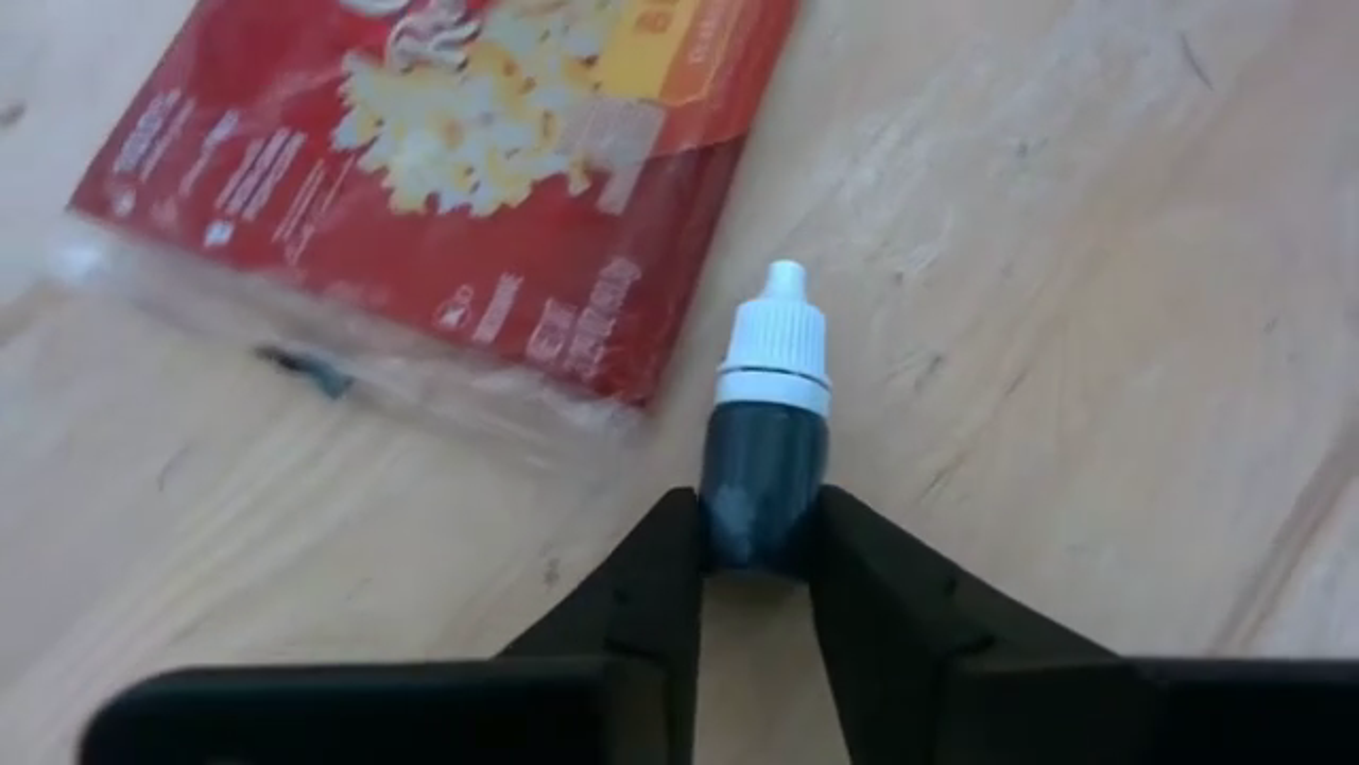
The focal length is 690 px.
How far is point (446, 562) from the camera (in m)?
0.103
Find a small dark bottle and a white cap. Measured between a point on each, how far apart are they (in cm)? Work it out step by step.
Small dark bottle: at (767, 447), depth ~ 9.5 cm
White cap: at (771, 372), depth ~ 9.7 cm
Offset in the image plane ~ 1.0 cm
Depth offset = 9.7 - 9.5 = 0.2 cm
Total distance = sqrt(offset in the image plane**2 + depth offset**2) = sqrt(1.0**2 + 0.2**2) = 1.0 cm
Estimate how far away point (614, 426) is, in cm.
10.3
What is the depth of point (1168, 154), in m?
0.120
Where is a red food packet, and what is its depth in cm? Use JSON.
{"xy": [451, 160], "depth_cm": 10.3}
